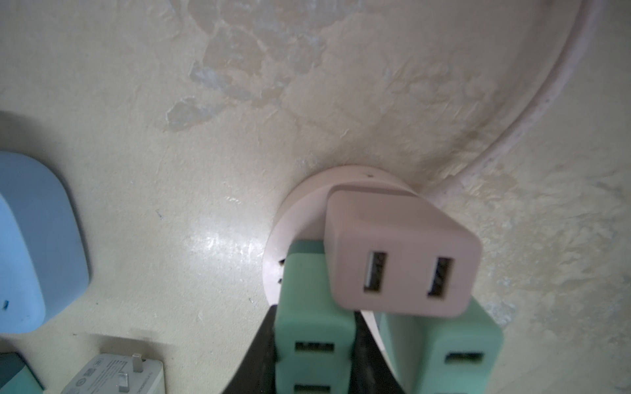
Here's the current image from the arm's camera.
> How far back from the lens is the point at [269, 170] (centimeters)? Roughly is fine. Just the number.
13
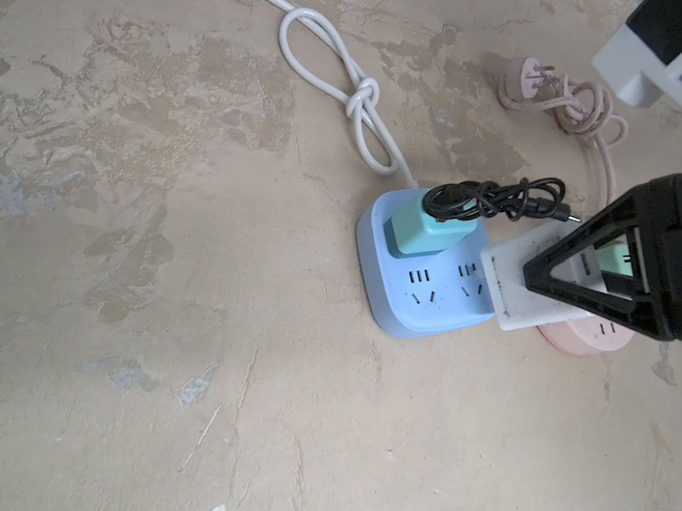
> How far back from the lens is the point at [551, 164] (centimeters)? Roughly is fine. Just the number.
43
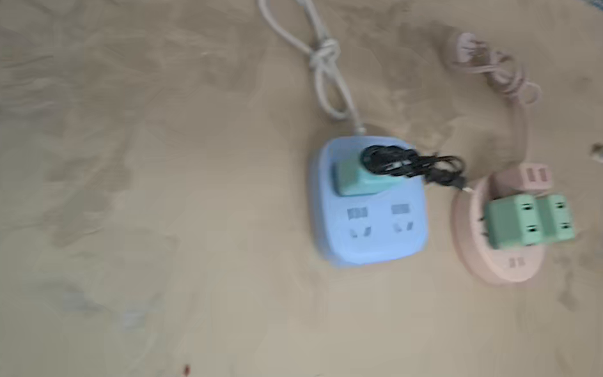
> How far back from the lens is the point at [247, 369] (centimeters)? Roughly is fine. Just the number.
33
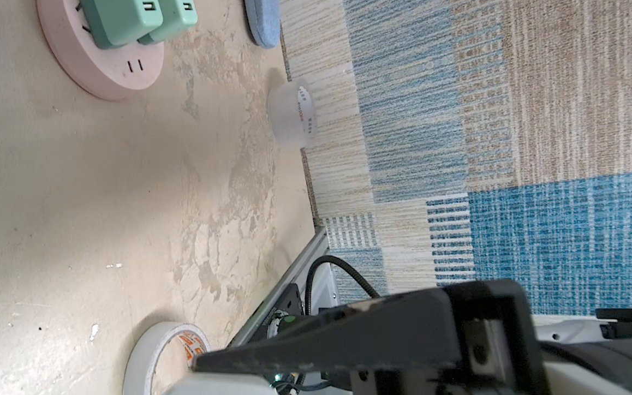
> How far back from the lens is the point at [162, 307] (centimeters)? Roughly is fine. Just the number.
30
